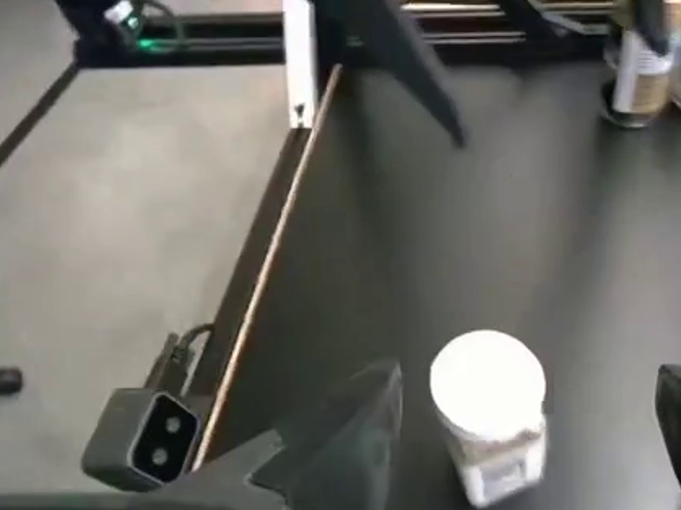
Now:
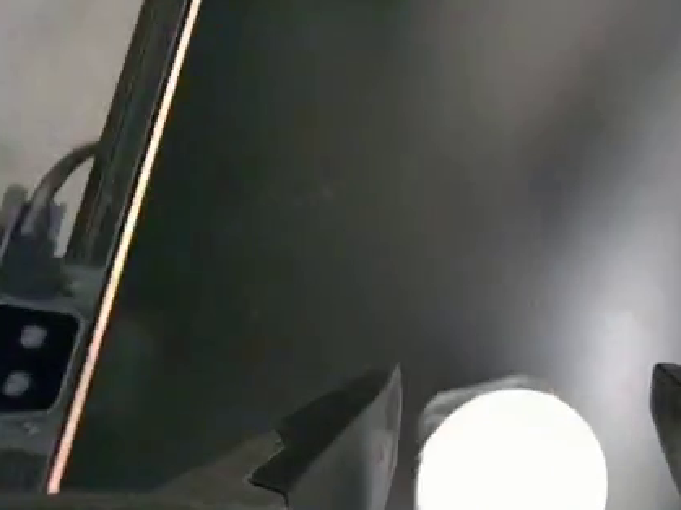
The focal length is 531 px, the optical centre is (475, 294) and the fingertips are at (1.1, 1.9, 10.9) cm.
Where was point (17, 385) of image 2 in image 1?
[160, 458]
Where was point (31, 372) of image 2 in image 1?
[168, 450]
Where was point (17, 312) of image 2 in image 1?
[167, 405]
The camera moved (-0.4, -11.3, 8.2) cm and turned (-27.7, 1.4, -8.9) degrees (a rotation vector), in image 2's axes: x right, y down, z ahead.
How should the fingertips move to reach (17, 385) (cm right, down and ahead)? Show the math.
Match in image 1: (160, 458)
Lens distortion: small
With the camera's turn undone = (160, 458) rotated by (27.7, -1.4, 8.9) degrees = (143, 144)
Disparity in y = 144 - 385 = -241 px
Pixels from centre = 144 - 294 = -150 px
Depth = (focal length * move down - pixels from centre * move ahead) / disparity = (531 * (-11.3) - (-150) * 8.2) / (-241) = (-6000.3 - (-1230)) / (-241) = -4770.3 / (-241) = 19.8 cm
Right of the camera ≈ -17.3 cm
Down from the camera ≈ 3.5 cm
From the fingertips = (right, down, depth) - fingertips = (-17.3, 3.5, 19.8) - (1.1, 1.9, 10.9) = (-18.4, 1.6, 8.9) cm
If I closed now, would that point be between the fingertips? no
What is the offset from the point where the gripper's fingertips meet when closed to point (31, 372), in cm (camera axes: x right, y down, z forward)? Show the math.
Match in image 1: (168, 450)
Lens distortion: small
With the camera's turn undone = (168, 450) rotated by (27.7, -1.4, 8.9) degrees = (150, 137)
Disparity in y = 137 - 372 = -235 px
Pixels from centre = 137 - 294 = -157 px
Depth = (focal length * move down - pixels from centre * move ahead) / disparity = (531 * (-11.3) - (-157) * 8.2) / (-235) = (-6000.3 - (-1287.4)) / (-235) = -4712.9 / (-235) = 20.1 cm
Right of the camera ≈ -17.1 cm
Down from the camera ≈ 3.0 cm
From the fingertips = (right, down, depth) - fingertips = (-17.1, 3.0, 20.1) - (1.1, 1.9, 10.9) = (-18.2, 1.1, 9.2) cm
If I closed now, would that point be between the fingertips? no
